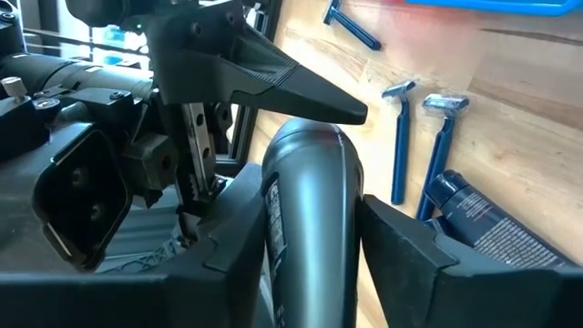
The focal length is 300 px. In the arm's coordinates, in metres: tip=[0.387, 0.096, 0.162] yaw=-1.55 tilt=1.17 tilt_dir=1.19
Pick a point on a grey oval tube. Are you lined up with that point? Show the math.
Grey oval tube: at (312, 167)
Where the gripper would land if lowered vertically: (559, 195)
Error right in the picture ≈ 0.009 m, after correcting for the viewing angle (in raw pixels, the point is left of the landing spot)
Error up in the picture ≈ 0.017 m
Picture right, in the arm's axes = (cos(yaw), sin(yaw)) = (cos(-1.55), sin(-1.55)) = (0.021, -1.000)
Picture up, in the arm's axes = (-sin(yaw), cos(yaw)) = (1.000, 0.021)
Move = error right × picture right + error up × picture up = 0.009 × (0.021, -1.000) + 0.017 × (1.000, 0.021) = (0.017, -0.009) m
New position = tip + move = (0.387, 0.096) + (0.017, -0.009) = (0.404, 0.087) m
Distance to move = √(0.017² + (-0.009)²) = 0.019 m
Lined up (within 0.02 m)? 0.019 < 0.02, so yes
